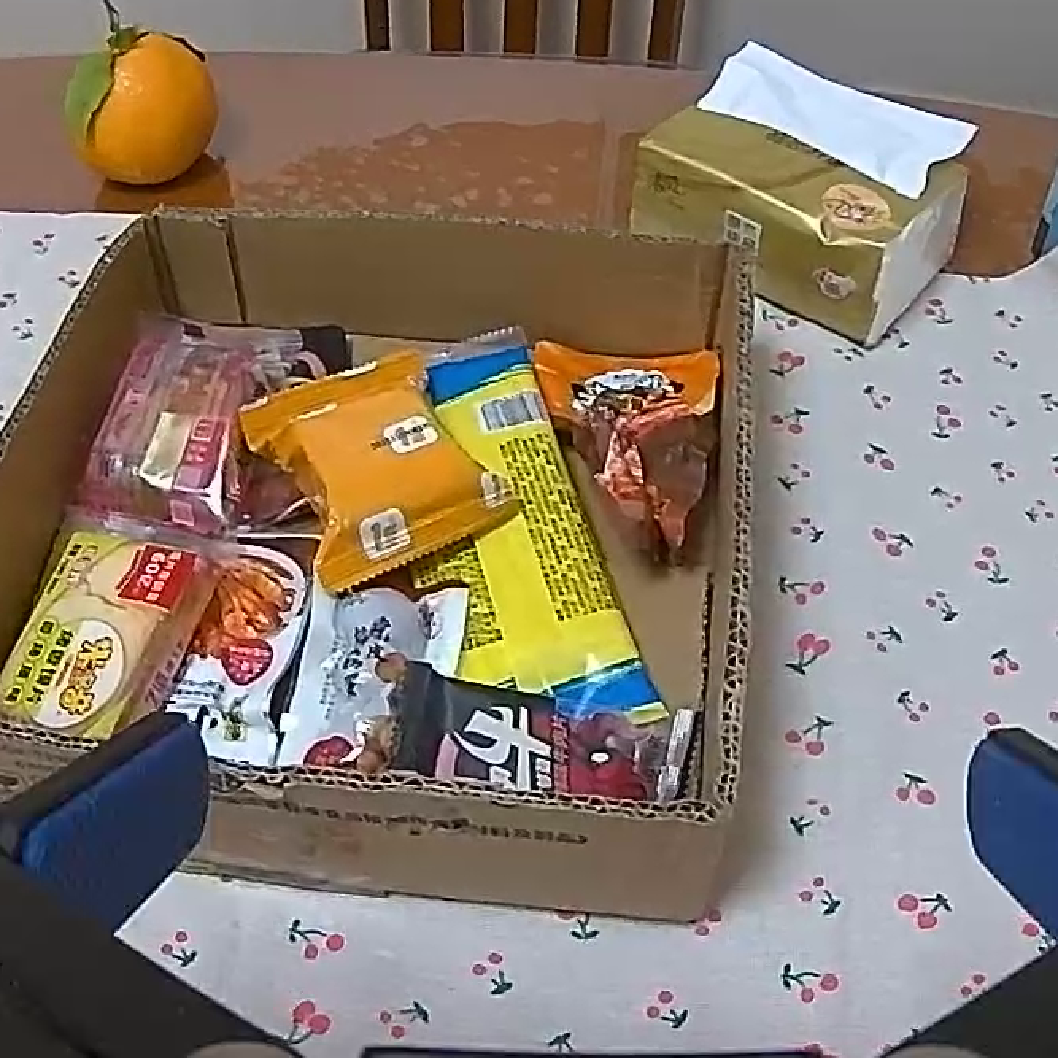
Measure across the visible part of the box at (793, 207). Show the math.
Actual span: about 7.4 cm
Endpoints: (775, 300), (806, 145)
Apparent span = sqrt((806 - 775)^2 + (300 - 145)^2) = 158 px
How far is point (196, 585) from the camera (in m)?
0.376
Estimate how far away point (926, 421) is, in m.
0.501
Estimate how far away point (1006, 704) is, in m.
0.406
